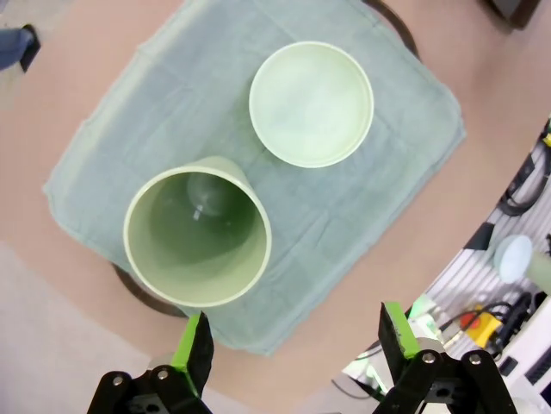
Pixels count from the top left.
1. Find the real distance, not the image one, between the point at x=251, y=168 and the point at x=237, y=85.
Roughly 3.5 in
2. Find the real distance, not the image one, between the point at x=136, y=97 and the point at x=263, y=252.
Roughly 8.4 in
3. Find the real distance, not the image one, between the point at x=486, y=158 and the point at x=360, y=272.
Roughly 9.5 in
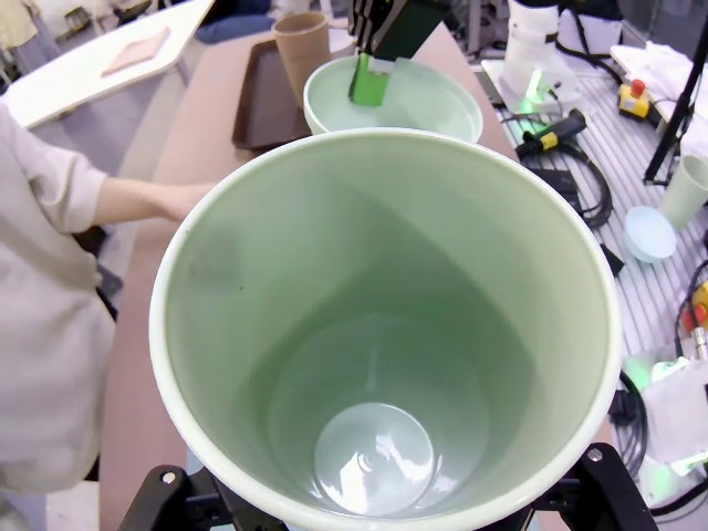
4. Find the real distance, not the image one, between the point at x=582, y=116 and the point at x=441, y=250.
Roughly 33.3 in
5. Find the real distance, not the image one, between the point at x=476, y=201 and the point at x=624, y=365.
Roughly 22.8 in
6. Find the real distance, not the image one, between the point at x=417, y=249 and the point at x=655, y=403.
Roughly 21.1 in
